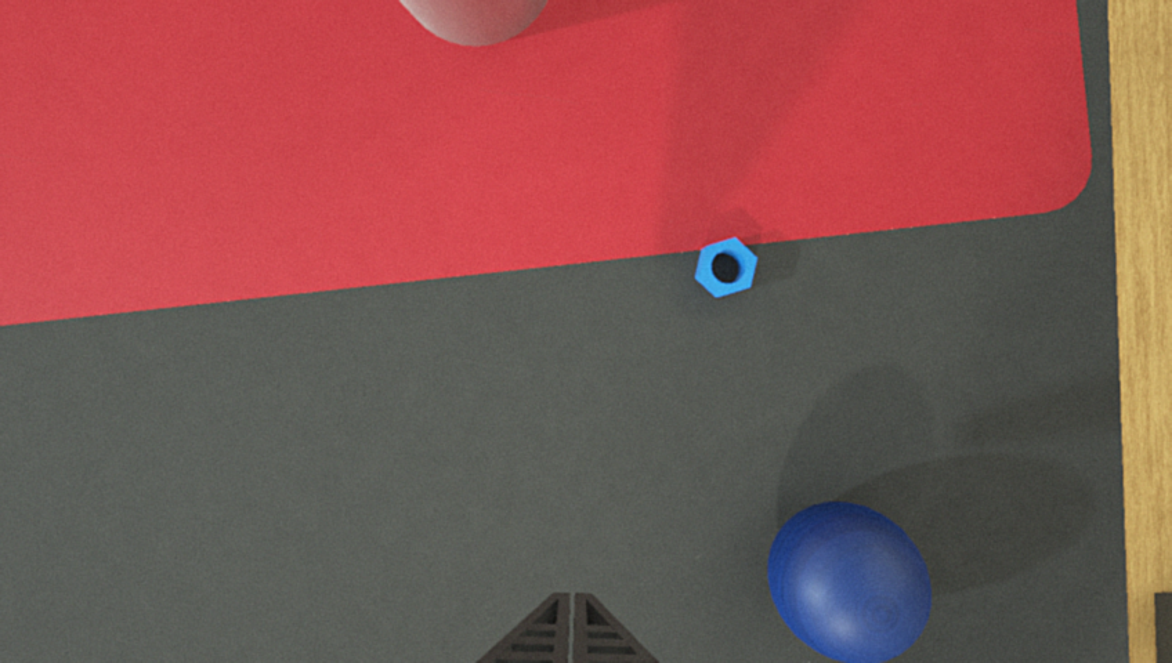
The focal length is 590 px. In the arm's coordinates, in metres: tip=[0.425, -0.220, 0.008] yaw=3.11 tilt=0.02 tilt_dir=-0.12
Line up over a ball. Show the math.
Ball: at (849, 582)
Going straight down, the gripper lands at: (579, 514)
Offset right in the picture ≈ 0.070 m
Offset up in the picture ≈ -0.002 m
Picture right, in the arm's axes = (cos(yaw), sin(yaw)) = (cos(3.11), sin(3.11)) = (-1.000, 0.032)
Picture up, in the arm's axes = (-sin(yaw), cos(yaw)) = (-0.032, -1.000)
Move = offset right * picture right + offset up * picture up = 0.070 * (-1.000, 0.032) + (-0.002) * (-0.032, -1.000) = (-0.070, 0.004) m
Goal = tip + move = (0.425, -0.220) + (-0.070, 0.004) = (0.355, -0.216) m
Distance to move = sqrt((-0.070)^2 + 0.004^2) = 0.070 m
Lined up to begin with (within 0.02 m)? 0.070 >= 0.02, so no
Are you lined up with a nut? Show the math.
Nut: at (738, 256)
Going straight down, the gripper lands at: (579, 514)
Offset right in the picture ≈ 0.047 m
Offset up in the picture ≈ 0.085 m
Picture right, in the arm's axes = (cos(yaw), sin(yaw)) = (cos(3.11), sin(3.11)) = (-1.000, 0.032)
Picture up, in the arm's axes = (-sin(yaw), cos(yaw)) = (-0.032, -1.000)
Move = offset right * picture right + offset up * picture up = 0.047 * (-1.000, 0.032) + 0.085 * (-0.032, -1.000) = (-0.050, -0.083) m
Goal = tip + move = (0.425, -0.220) + (-0.050, -0.083) = (0.375, -0.303) m
Distance to move = sqrt((-0.050)^2 + (-0.083)^2) = 0.097 m
Lined up (within 0.02 m)? 0.097 >= 0.02, so no
